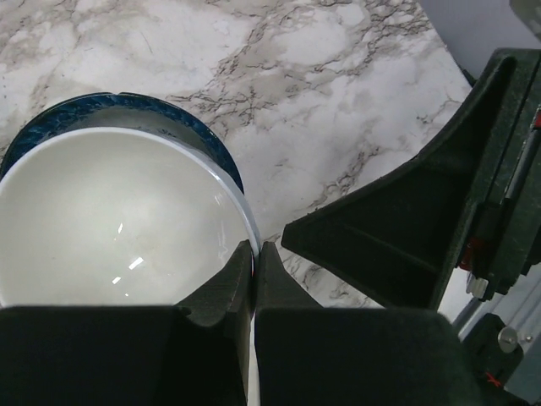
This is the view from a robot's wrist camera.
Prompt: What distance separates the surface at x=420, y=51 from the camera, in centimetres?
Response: Around 36.8 cm.

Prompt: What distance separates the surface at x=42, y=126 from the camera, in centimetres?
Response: Around 14.4 cm.

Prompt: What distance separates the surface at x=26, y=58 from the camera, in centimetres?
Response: Around 25.2 cm.

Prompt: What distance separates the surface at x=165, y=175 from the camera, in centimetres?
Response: Around 14.9 cm.

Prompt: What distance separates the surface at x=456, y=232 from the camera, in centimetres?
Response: Around 11.5 cm.

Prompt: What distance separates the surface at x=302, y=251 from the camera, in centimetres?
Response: Around 16.8 cm.

